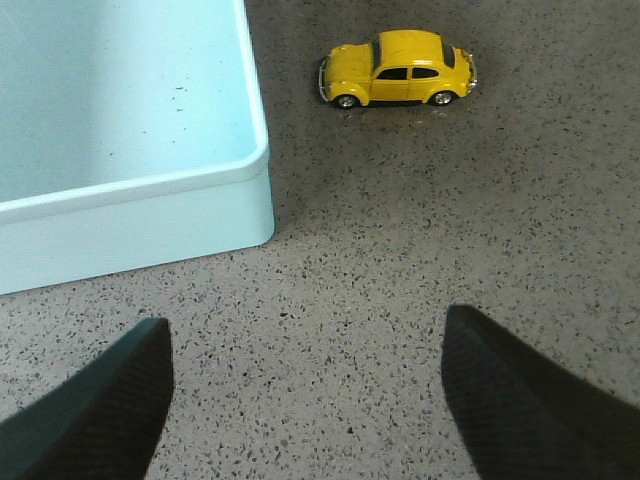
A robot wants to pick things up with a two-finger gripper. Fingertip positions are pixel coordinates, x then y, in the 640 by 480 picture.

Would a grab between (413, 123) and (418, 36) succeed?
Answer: Yes

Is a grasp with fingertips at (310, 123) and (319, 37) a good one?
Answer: No

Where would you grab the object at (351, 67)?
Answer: [[339, 39], [387, 117]]

